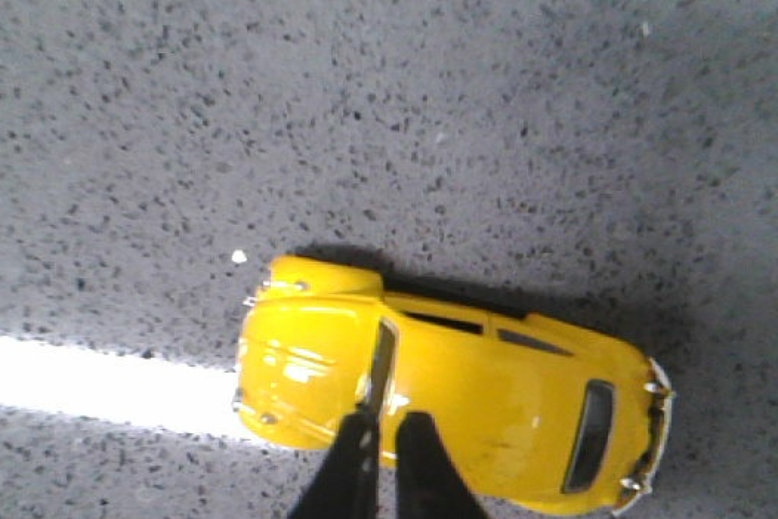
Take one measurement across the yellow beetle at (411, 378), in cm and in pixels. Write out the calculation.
Physical size ≈ 10.8 cm
Edges: (242, 335), (663, 444)
Apparent size = √((663 - 242)² + (444 - 335)²) = 435 px
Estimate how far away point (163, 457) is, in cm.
20.1
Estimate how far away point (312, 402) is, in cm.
17.2
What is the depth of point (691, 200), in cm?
19.5
